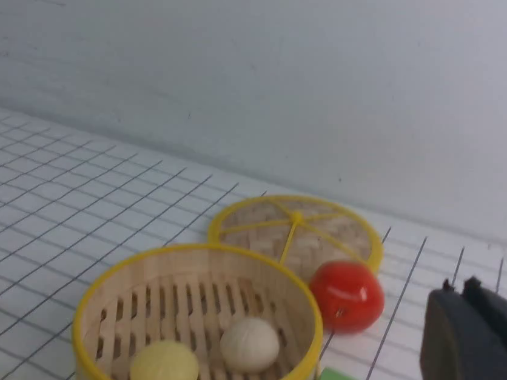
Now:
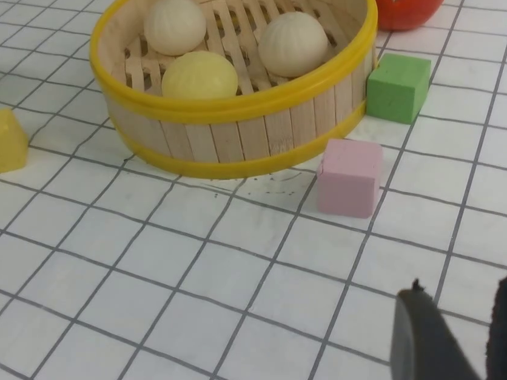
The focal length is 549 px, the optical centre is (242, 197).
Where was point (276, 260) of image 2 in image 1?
out of view
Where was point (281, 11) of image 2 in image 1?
[243, 299]
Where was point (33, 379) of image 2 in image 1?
out of view
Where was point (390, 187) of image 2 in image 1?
out of view
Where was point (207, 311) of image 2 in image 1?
out of view
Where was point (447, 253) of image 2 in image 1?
out of view
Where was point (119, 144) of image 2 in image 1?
out of view
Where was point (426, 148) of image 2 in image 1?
out of view
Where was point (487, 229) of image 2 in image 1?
out of view
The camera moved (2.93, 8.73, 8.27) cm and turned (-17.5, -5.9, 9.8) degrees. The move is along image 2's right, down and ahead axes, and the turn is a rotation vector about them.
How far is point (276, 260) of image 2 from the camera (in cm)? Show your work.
In image 1: out of view, so can't triangulate
Depth ≈ 33.9 cm
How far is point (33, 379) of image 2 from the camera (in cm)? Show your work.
In image 1: out of view, so can't triangulate
Depth ≈ 30.8 cm
